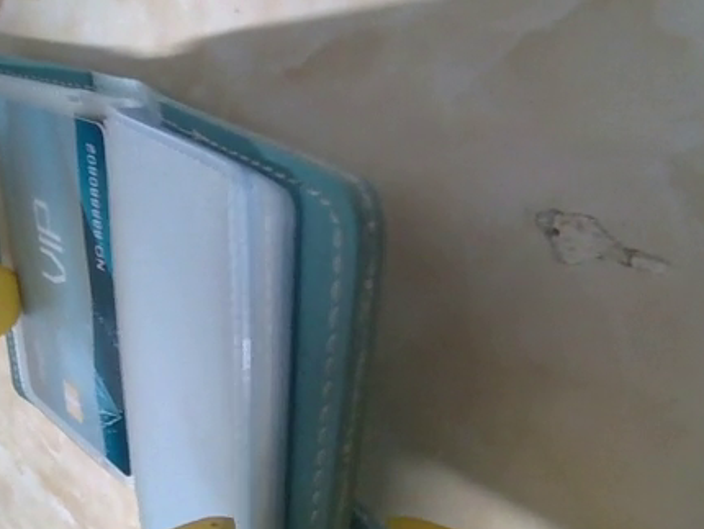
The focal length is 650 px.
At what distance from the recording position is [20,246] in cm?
16.3

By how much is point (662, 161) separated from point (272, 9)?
0.217 feet

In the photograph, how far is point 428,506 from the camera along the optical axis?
11.1 centimetres

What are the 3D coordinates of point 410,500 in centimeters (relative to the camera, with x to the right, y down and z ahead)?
(1.0, 4.2, 11.3)

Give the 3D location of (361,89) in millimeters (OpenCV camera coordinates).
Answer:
(1, -27, 103)

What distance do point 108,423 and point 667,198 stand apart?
0.128 metres

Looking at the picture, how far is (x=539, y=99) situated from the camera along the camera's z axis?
0.087 m

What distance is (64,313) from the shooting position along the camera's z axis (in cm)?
15.4

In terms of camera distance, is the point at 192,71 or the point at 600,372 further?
the point at 192,71

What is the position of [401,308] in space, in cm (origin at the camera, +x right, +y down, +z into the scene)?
(0.8, 0.7, 10.6)

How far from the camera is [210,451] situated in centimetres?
10.8

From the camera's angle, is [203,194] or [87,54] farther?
[87,54]

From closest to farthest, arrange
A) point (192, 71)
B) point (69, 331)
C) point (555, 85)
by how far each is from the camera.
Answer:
point (555, 85), point (192, 71), point (69, 331)

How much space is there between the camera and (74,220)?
0.449 feet

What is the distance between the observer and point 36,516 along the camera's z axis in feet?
0.726

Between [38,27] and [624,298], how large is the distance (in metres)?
0.145

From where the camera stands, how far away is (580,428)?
0.092 metres

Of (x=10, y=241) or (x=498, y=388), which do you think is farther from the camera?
(x=10, y=241)

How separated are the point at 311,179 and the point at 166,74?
0.196 feet

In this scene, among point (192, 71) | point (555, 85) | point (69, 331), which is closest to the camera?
point (555, 85)

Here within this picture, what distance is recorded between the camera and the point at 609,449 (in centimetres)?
9.0

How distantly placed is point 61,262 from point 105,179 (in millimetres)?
36
